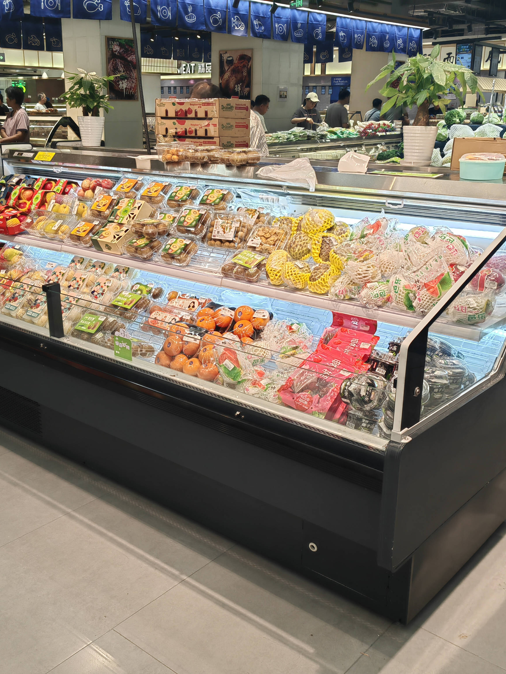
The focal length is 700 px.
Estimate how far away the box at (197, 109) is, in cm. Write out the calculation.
Edges: (155, 108), (249, 108)
Physical size ~ 49.5 cm
Apparent size = 249 - 155 = 94 px
Depth = focal length * physical size / apparent size = 700 * 49.5 / 94 = 368.6 cm
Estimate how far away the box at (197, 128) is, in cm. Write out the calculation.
Edges: (155, 127), (249, 128)
Physical size ~ 49.8 cm
Apparent size = sqrt((249 - 155)**2 + (128 - 127)**2) = 94 px
Depth = focal length * physical size / apparent size = 700 * 49.8 / 94 = 370.9 cm
